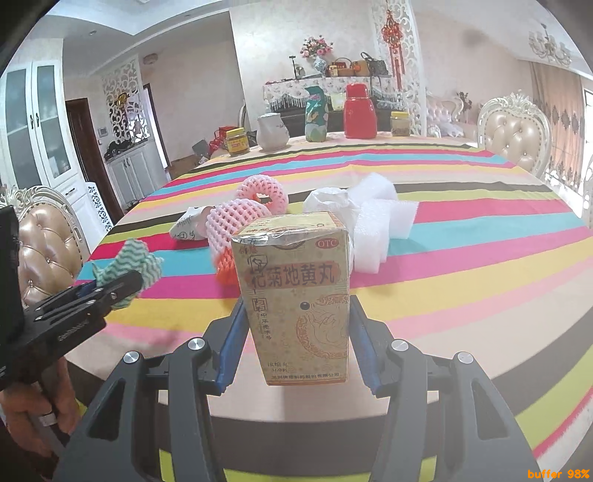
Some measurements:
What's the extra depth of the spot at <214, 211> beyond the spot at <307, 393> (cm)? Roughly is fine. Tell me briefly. Approximately 11cm.
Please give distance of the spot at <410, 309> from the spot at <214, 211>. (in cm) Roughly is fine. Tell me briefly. Just about 23cm.
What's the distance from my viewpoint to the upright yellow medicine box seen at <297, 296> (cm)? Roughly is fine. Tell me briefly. 10cm, roughly.
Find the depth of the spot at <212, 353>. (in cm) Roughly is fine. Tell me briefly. Depth: 7cm.
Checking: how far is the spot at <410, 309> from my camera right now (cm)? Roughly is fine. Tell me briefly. Approximately 19cm.
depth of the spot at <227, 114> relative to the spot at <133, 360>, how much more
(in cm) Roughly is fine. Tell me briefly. About 311cm.
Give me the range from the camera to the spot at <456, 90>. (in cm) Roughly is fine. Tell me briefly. 232cm from the camera.
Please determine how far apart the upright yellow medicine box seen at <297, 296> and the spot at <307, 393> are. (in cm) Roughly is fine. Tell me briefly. Somewhere around 10cm.
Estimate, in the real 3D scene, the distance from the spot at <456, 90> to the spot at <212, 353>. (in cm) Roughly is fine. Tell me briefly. Roughly 419cm.
